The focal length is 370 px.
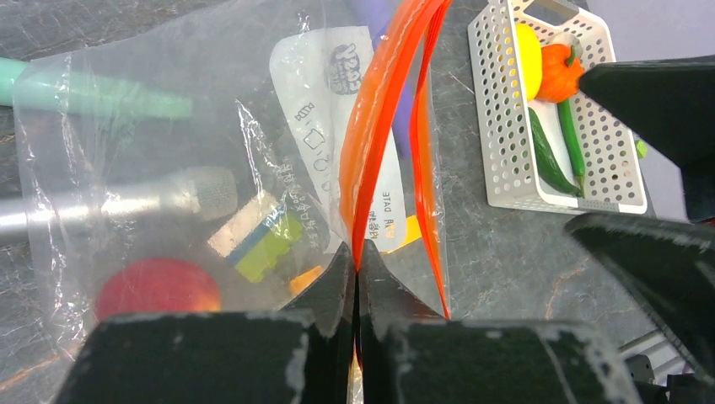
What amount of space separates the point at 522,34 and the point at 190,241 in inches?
18.60

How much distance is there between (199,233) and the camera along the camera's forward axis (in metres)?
0.292

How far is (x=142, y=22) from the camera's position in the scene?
1.075ft

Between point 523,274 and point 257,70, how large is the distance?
1.292ft

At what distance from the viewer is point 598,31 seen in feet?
1.757

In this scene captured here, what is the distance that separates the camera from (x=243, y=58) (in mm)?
363

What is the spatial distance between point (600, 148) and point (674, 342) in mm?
475

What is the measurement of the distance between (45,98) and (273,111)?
17.5cm

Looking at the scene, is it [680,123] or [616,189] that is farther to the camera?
[616,189]

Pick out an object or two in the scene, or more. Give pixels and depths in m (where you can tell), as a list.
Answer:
- clear zip-top bag (169, 151)
- red fruit (156, 288): 0.282 m
- orange-red zipper (378, 117)

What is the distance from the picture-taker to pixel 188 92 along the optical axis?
0.332 m

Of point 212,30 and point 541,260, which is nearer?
point 212,30

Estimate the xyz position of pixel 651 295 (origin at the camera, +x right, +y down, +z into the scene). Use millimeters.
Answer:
(103, 33, 129)

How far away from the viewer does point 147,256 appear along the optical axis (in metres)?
0.287

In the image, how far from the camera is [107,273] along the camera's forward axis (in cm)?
27.5

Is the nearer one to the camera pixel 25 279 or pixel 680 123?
pixel 680 123

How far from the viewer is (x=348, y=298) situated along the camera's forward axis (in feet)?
0.301

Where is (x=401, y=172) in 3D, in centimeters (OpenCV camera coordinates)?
(4.3, -3.4, 41.1)
